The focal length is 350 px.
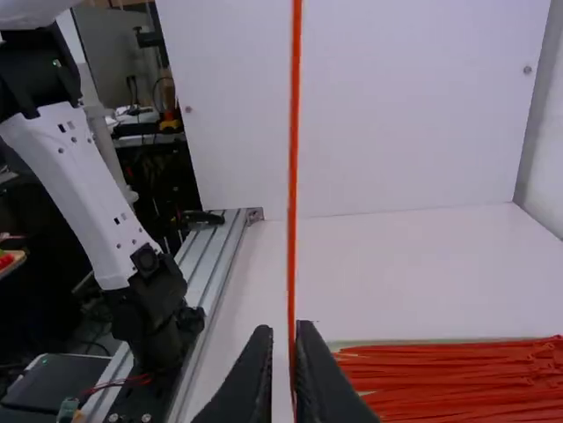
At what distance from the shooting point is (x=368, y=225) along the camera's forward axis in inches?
32.02

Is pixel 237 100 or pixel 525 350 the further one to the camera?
pixel 237 100

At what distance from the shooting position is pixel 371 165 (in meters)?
0.82

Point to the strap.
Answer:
(294, 159)

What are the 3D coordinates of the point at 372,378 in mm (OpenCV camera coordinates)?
(117, 212, 447)

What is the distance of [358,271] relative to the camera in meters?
0.66

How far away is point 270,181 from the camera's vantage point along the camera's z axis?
854mm

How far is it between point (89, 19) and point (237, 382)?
179.2 cm

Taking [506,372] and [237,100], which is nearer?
[506,372]

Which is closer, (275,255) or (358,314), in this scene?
(358,314)

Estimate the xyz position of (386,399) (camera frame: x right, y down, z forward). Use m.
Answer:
(0.127, 0.225, 0.420)

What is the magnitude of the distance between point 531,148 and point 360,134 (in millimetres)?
394

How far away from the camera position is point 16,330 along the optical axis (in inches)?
53.12

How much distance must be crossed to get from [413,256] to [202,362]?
17.28 inches

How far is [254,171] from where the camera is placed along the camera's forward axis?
33.34 inches

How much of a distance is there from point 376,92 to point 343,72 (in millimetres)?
83

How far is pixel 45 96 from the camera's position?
32.6 centimetres

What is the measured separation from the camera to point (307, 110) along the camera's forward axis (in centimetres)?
77.3
